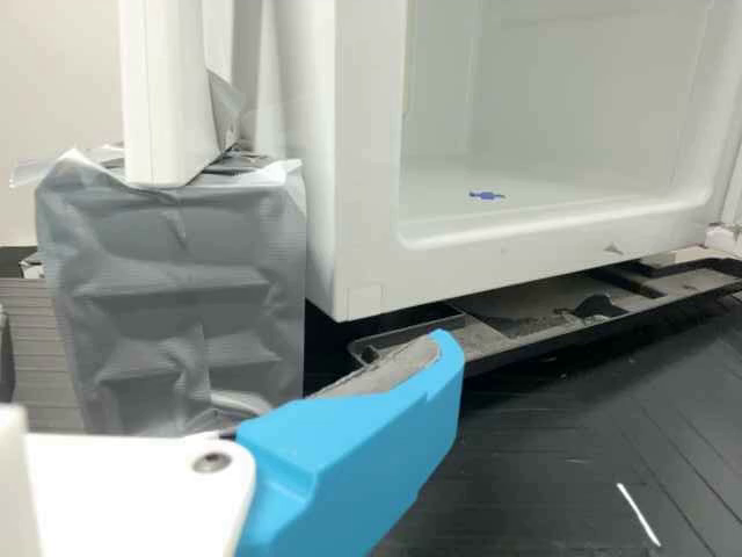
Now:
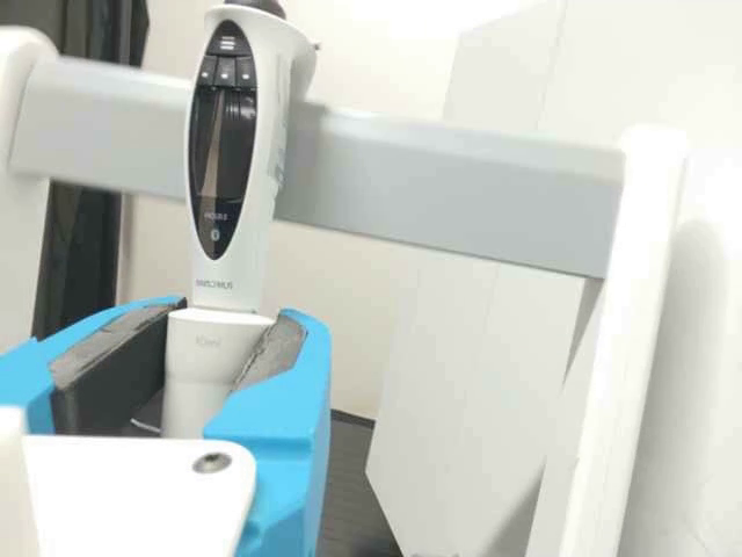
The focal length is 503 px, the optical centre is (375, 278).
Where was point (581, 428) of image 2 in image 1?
out of view
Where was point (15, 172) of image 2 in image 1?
out of view
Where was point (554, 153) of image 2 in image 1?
out of view
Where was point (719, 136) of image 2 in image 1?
out of view
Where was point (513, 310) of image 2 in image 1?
out of view
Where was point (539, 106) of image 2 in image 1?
out of view
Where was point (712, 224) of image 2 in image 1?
out of view
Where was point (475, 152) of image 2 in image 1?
out of view
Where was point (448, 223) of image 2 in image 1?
out of view
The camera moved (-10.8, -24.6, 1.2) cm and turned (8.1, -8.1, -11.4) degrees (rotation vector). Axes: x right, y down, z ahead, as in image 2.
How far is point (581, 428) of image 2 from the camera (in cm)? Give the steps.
Match in image 1: out of view, so can't triangulate
Depth ≈ 19.2 cm
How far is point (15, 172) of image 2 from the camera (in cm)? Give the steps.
Match in image 1: out of view, so can't triangulate
Depth ≈ 22.2 cm
